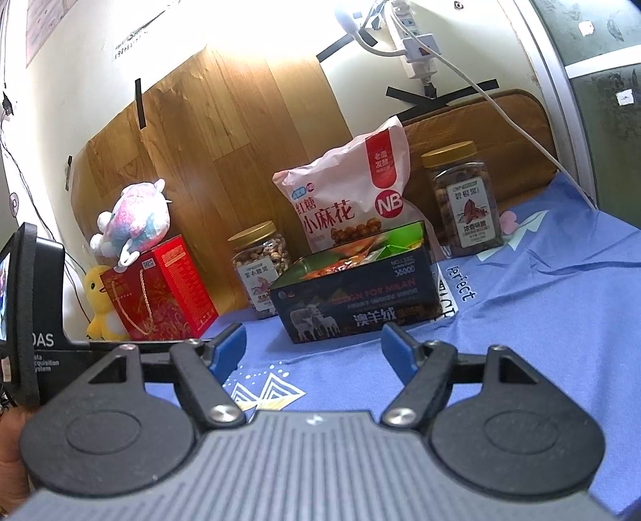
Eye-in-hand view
Subtracting the depth of the spot at (453,237) from that of the spot at (244,287) gives 0.093 meters.
Of the spot at (293,191) and the spot at (340,389), the lower depth value goes to the spot at (340,389).
The depth of the spot at (186,472) is 0.037 meters.
The spot at (158,168) sits 0.575 meters from the camera.
The camera is separated from the spot at (331,303) by 0.349 meters.
A straight line from the spot at (158,168) to the spot at (186,472) would be 0.668 meters long.
From the spot at (244,287) to the spot at (331,303) it is 0.220 meters.
